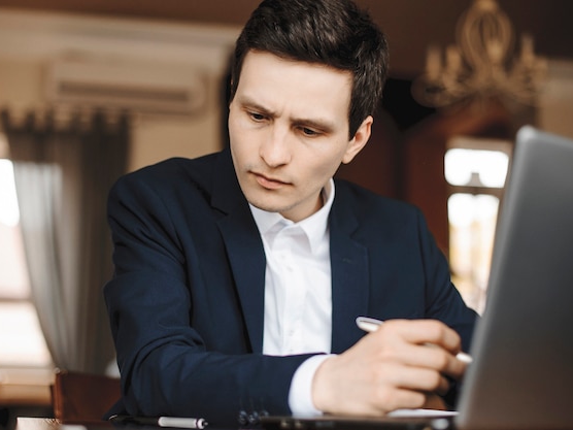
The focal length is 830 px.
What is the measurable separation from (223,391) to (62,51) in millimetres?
6128

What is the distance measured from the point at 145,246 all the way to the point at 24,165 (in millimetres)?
5649

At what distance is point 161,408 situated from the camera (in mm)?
1108

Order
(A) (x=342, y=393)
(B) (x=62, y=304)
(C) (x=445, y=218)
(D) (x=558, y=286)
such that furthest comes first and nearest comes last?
(C) (x=445, y=218) > (B) (x=62, y=304) > (A) (x=342, y=393) > (D) (x=558, y=286)

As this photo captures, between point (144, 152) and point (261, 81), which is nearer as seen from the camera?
point (261, 81)

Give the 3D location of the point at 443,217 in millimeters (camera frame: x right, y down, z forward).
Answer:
(1483, 19, 7807)

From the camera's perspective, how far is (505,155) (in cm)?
864

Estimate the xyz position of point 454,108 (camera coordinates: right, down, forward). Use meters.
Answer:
(1.42, -0.89, 6.96)

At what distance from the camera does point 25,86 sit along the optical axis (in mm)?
6736

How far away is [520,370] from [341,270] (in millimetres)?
842

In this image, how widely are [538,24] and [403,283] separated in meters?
5.36

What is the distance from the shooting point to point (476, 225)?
8.33 m

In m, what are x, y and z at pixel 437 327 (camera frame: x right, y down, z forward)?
(0.18, 0.13, 0.96)

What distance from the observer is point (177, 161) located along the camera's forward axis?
1.62 metres

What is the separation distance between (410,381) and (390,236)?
789mm

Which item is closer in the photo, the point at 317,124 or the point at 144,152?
the point at 317,124

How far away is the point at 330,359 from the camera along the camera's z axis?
0.96 meters

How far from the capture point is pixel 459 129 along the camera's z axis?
25.3 ft

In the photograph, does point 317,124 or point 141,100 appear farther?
point 141,100

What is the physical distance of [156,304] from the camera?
1.26 metres

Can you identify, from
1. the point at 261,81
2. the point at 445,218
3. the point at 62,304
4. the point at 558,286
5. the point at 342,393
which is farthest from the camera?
the point at 445,218

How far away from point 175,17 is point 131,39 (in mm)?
439

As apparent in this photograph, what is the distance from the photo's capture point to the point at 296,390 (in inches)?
38.4
